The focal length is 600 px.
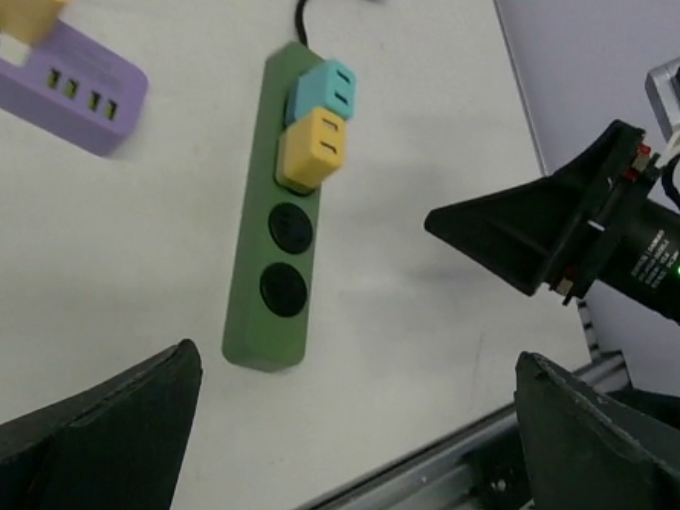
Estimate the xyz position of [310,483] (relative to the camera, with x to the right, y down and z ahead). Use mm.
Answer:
(-20, 156, 403)

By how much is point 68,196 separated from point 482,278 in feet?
1.314

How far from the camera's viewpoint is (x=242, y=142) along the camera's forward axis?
444 millimetres

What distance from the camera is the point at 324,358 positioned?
0.441 metres

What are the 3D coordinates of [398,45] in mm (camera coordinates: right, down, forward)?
(60, -212, 616)

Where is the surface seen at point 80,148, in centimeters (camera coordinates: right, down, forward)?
(-15.0, -6.1, 36.0)

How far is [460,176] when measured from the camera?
631 mm

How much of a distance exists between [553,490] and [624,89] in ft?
2.539

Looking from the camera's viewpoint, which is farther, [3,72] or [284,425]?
[284,425]

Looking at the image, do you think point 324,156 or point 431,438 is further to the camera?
point 431,438

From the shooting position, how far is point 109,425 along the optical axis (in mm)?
101

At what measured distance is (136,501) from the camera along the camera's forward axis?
4.39 inches

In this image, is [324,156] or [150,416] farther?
[324,156]

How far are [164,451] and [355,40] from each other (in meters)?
0.507

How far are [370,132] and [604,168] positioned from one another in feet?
0.917

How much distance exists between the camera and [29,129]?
344mm

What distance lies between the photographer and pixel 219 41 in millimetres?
454

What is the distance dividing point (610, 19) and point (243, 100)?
1.834 ft

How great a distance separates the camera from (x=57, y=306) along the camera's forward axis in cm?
32.7

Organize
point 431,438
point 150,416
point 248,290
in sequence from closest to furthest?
point 150,416 < point 248,290 < point 431,438

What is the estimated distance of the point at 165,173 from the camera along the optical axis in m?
0.394

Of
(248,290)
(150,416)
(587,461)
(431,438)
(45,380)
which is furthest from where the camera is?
(431,438)

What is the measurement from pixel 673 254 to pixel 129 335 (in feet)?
1.012
